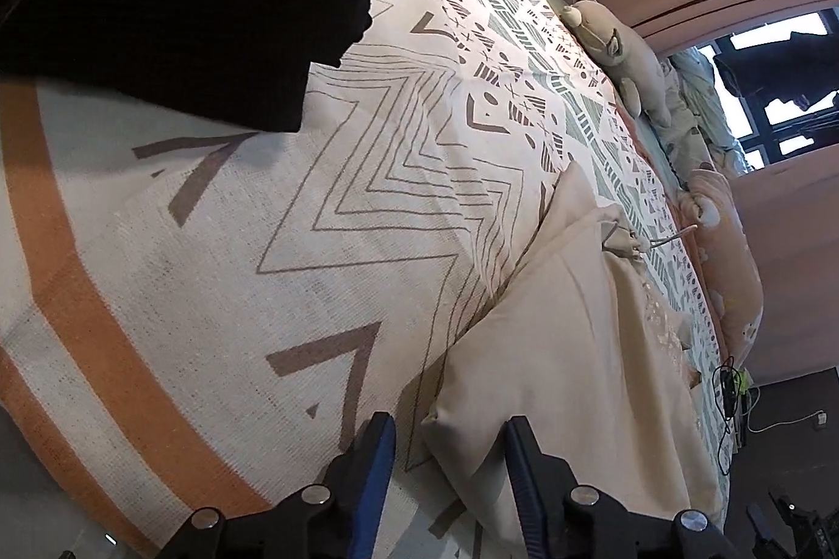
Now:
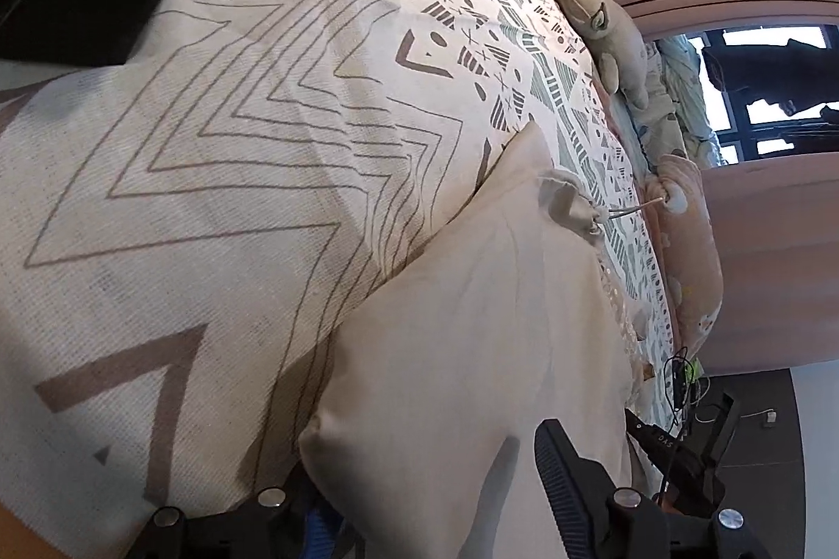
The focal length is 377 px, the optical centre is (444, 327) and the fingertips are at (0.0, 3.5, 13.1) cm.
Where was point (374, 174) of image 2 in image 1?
[473, 217]
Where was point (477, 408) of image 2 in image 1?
[554, 410]
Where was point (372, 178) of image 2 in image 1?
[472, 221]
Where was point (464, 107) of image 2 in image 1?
[521, 157]
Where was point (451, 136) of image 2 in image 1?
[517, 184]
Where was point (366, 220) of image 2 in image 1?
[473, 252]
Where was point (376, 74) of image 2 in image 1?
[462, 140]
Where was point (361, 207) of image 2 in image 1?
[469, 242]
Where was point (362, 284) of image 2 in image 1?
[474, 298]
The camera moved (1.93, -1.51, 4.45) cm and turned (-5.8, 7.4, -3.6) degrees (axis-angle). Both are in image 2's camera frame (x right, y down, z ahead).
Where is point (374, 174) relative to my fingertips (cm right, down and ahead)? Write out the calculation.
Match in image 1: (473, 217)
Lens distortion: too large to triangulate
Estimated depth ≈ 11.9 cm
Right of the camera ≈ -2.4 cm
Down from the camera ≈ -5.2 cm
From the fingertips = (right, down, depth) - fingertips = (-2.4, -5.2, 11.9) - (0.0, 3.5, 13.1) = (-2.4, -8.7, -1.2) cm
Between the fingers? no
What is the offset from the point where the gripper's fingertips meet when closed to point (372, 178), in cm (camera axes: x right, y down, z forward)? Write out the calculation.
Match in image 1: (472, 221)
Lens distortion: too large to triangulate
Estimated depth ≈ 11.9 cm
Right of the camera ≈ -2.5 cm
Down from the camera ≈ -5.0 cm
From the fingertips = (right, down, depth) - fingertips = (-2.5, -5.0, 11.9) - (0.0, 3.5, 13.1) = (-2.5, -8.5, -1.2) cm
Between the fingers? no
